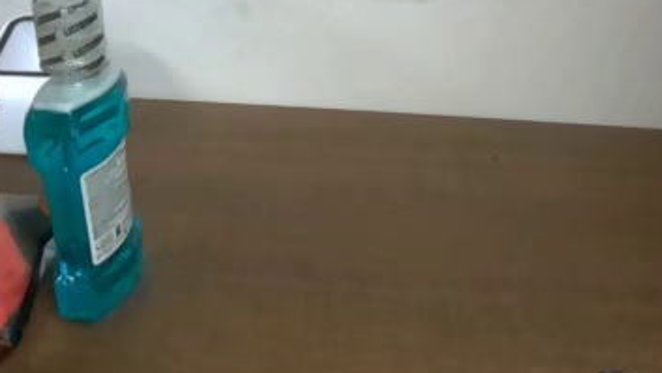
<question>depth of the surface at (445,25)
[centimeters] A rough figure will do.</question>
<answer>About 59 centimeters</answer>
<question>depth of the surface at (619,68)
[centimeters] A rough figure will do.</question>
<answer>About 61 centimeters</answer>
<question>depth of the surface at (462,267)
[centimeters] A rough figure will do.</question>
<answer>About 42 centimeters</answer>
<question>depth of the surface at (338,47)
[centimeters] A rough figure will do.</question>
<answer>About 60 centimeters</answer>
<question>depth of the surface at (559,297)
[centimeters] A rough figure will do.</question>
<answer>About 40 centimeters</answer>
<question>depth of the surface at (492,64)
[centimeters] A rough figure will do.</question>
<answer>About 61 centimeters</answer>
